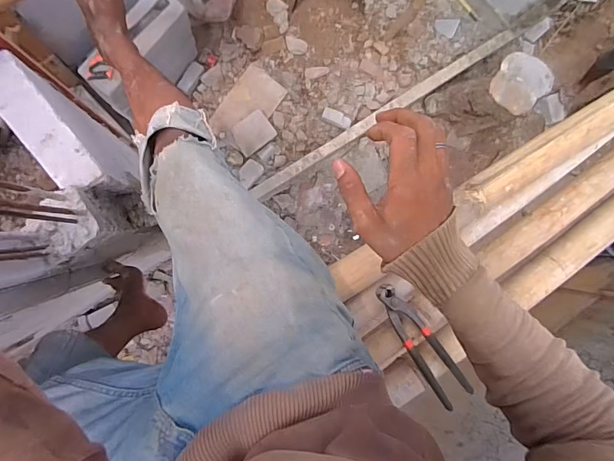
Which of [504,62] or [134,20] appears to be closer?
[134,20]

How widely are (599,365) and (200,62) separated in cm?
266.4

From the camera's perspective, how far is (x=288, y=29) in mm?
2510

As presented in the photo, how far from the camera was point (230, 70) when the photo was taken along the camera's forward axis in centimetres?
249.9

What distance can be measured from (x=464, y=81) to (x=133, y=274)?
2.30 metres

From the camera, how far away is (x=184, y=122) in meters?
0.58

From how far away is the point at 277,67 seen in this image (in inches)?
99.81

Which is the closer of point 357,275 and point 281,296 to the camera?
point 281,296

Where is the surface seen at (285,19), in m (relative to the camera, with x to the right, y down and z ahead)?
(-0.131, -1.284, 2.500)

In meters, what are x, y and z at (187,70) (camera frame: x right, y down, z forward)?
(-0.697, -0.936, 2.390)

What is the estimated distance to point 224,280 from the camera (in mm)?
484

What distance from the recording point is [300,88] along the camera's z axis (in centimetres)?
255.4

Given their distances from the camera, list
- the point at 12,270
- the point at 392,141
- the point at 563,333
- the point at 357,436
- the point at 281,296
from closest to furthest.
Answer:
the point at 392,141 < the point at 357,436 < the point at 281,296 < the point at 12,270 < the point at 563,333

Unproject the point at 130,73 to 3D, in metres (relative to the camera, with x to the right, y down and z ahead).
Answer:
(-0.307, -0.271, 0.708)

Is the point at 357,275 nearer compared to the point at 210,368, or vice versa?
the point at 210,368

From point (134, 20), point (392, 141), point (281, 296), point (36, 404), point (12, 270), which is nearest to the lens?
point (36, 404)

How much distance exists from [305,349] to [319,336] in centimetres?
2.2

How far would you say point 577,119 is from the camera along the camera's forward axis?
63.8cm

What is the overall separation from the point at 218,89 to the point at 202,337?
227.0 centimetres

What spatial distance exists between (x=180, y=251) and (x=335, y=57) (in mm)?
2344

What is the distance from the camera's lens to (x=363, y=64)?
2.62 metres

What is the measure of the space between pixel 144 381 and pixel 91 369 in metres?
0.09

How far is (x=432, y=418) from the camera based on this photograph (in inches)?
89.91
